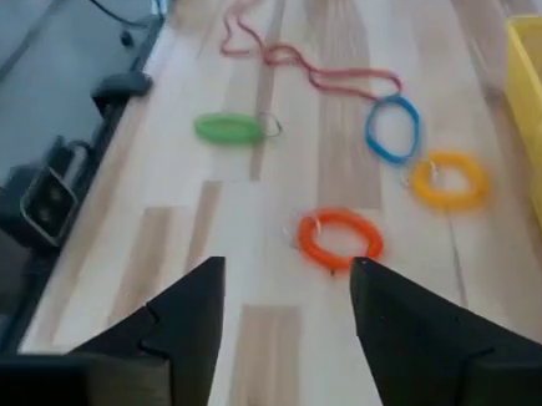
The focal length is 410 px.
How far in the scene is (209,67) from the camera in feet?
1.355

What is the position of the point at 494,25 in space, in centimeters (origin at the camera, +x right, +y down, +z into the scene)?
(21.4, -17.1, 39.9)

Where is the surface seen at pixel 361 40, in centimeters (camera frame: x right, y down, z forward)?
(9.0, -16.3, 40.9)

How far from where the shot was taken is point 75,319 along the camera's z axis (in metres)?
0.259

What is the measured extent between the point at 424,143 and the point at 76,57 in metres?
2.199

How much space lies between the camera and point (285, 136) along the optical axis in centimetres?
34.0

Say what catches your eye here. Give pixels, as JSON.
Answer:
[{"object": "orange coil ring", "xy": [340, 238]}]

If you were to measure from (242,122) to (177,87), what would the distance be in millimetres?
96

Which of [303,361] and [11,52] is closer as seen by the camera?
[303,361]

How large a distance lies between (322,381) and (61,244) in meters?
0.206

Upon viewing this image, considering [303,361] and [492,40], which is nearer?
[303,361]

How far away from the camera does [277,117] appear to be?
0.355m

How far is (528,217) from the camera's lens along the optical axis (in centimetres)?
27.0

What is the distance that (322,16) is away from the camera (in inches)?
17.49

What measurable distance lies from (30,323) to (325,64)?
329 millimetres

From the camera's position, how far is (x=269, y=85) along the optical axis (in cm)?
38.3

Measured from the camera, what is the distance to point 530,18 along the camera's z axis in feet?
0.993

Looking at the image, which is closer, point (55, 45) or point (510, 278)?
point (510, 278)
